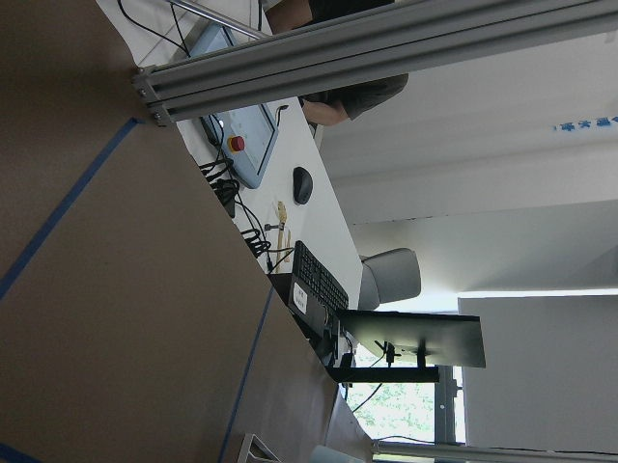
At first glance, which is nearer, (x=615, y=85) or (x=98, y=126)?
(x=98, y=126)

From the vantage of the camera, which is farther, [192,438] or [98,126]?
[192,438]

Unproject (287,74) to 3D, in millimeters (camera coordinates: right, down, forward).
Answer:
(-24, -170, 477)

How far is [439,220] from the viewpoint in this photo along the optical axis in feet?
7.678

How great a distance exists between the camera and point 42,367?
1.285 feet

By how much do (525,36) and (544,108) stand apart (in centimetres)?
242.2

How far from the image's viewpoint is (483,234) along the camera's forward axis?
237.2 centimetres

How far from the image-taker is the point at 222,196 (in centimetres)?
78.8

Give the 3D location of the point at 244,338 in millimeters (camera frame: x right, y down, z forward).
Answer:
(-103, 166, 716)

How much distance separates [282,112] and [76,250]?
853 millimetres

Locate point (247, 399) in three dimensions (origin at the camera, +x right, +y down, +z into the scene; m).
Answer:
(-0.098, 0.262, 0.709)

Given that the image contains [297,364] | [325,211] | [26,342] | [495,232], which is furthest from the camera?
[495,232]

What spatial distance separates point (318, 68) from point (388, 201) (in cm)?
206.8

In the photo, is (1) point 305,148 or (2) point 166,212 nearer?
(2) point 166,212

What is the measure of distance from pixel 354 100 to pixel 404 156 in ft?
3.144

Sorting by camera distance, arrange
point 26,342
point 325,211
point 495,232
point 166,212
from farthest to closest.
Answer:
point 495,232 → point 325,211 → point 166,212 → point 26,342

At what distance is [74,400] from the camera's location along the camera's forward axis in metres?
0.420

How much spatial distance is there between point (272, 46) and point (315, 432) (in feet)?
2.587

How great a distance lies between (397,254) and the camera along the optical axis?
7.572 ft

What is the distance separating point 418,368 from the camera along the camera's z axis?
3.843 ft

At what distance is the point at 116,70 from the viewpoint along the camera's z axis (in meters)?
0.502

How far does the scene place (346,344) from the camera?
4.980 ft

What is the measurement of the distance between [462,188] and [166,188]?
206.8cm
